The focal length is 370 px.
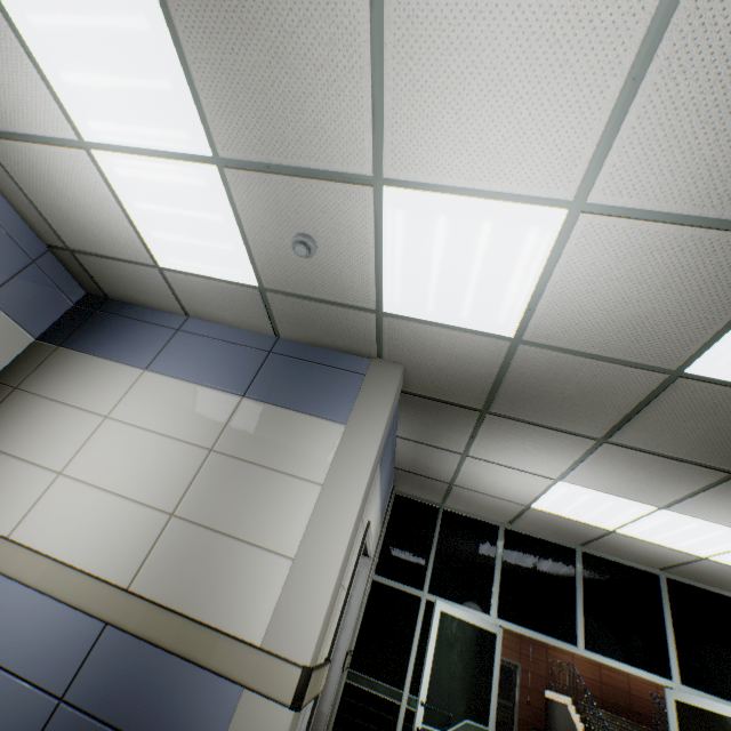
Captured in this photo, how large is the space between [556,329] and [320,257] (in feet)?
5.40

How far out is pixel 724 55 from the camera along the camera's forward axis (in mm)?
1248

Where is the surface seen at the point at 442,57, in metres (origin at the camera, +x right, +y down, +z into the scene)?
(0.31, -1.25, 1.48)

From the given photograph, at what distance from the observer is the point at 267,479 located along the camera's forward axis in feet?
8.72

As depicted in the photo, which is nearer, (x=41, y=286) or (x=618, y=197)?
(x=618, y=197)

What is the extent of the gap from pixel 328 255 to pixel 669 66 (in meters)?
1.81

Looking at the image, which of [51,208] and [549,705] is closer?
[51,208]

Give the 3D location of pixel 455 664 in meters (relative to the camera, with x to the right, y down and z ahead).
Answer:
(1.08, 3.59, 4.40)

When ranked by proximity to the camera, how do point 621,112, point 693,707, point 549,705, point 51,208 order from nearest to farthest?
point 621,112, point 51,208, point 693,707, point 549,705

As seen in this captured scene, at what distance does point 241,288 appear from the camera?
3.06 metres

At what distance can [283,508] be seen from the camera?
2.53m

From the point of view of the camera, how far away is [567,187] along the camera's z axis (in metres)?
1.71

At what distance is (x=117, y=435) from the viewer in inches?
115

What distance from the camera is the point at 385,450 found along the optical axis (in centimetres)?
353

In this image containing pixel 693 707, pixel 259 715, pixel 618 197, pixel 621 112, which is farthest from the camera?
pixel 693 707

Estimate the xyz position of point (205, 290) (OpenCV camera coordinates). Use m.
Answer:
(-1.42, -0.66, 3.24)

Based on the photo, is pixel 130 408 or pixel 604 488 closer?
pixel 130 408

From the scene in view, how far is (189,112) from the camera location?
200 cm

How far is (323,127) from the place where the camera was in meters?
1.84

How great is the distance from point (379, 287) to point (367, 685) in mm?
4880

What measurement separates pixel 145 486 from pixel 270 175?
2.31 m

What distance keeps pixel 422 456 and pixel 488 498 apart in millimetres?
1245

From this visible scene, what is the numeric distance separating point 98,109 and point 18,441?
2.55 meters
